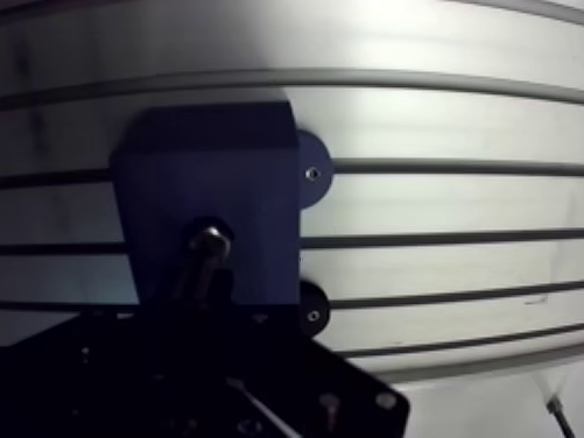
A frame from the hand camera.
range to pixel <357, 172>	25 cm
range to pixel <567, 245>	28 cm
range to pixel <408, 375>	34 cm
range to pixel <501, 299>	31 cm
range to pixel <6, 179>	24 cm
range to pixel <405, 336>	31 cm
